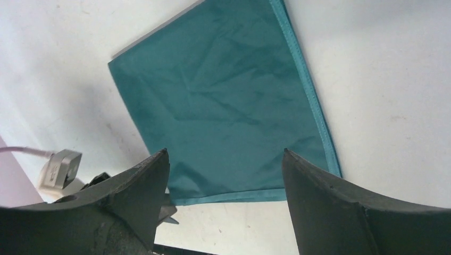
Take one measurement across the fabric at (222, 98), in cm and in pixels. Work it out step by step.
Actual size ≈ 24.0 cm
Edges: (186, 13), (266, 200)
Size in the image = √((266 - 186)² + (200 - 13)²) = 203 px
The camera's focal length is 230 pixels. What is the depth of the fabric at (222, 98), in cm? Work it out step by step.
Depth = focal length · actual size / size in the image = 230 · 24.0 / 203 = 27.2 cm
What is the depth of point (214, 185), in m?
0.326
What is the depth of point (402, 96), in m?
0.189
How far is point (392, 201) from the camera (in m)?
0.073
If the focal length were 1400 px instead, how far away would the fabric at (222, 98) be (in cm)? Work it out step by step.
Depth = focal length · actual size / size in the image = 1400 · 24.0 / 203 = 165.5 cm
